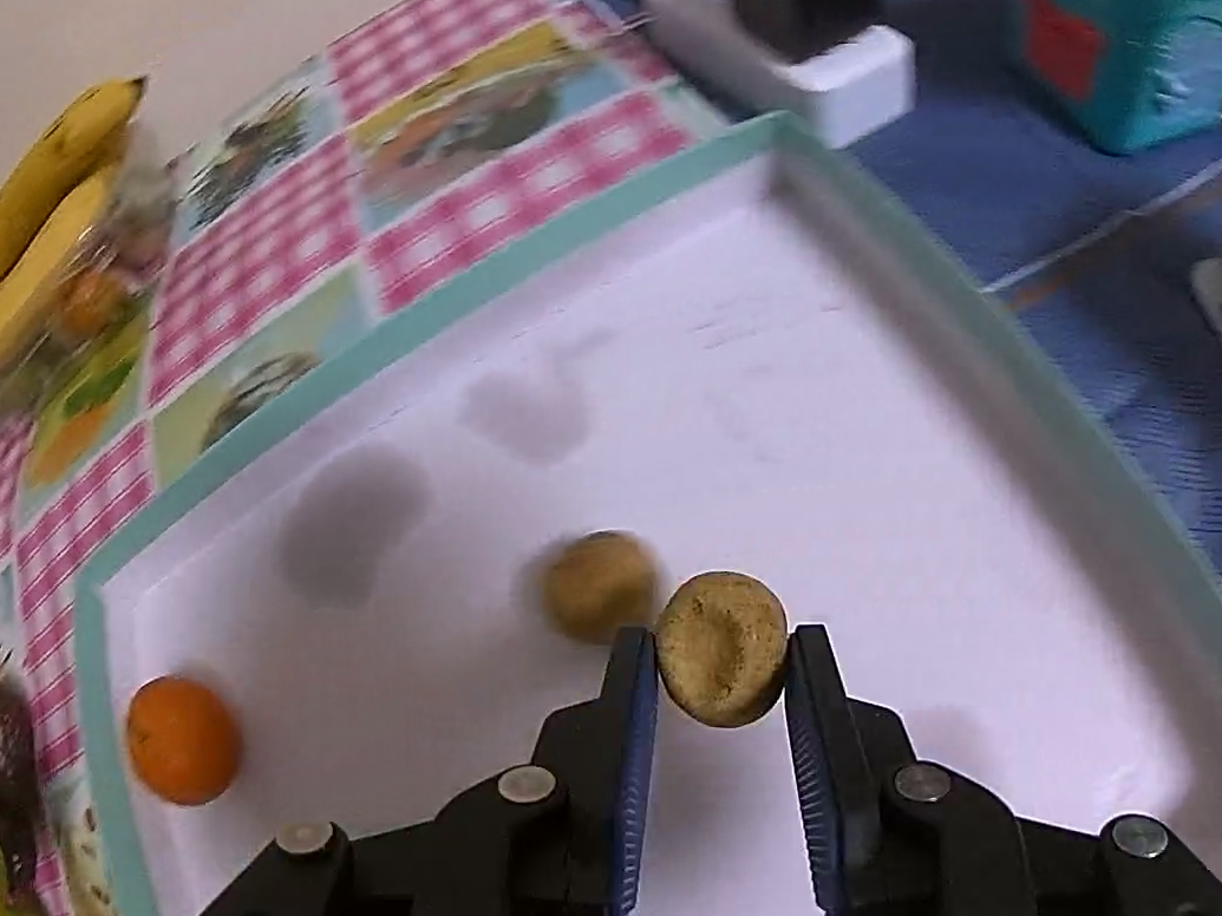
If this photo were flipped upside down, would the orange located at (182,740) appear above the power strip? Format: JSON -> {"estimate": "yes"}
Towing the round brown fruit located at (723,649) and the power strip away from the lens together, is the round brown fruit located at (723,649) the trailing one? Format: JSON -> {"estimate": "yes"}
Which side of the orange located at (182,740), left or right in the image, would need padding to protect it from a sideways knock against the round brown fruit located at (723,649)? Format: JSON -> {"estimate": "right"}
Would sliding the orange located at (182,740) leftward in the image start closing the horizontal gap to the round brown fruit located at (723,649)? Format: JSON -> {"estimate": "no"}
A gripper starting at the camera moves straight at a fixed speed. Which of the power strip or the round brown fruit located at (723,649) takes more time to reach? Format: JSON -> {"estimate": "the power strip"}
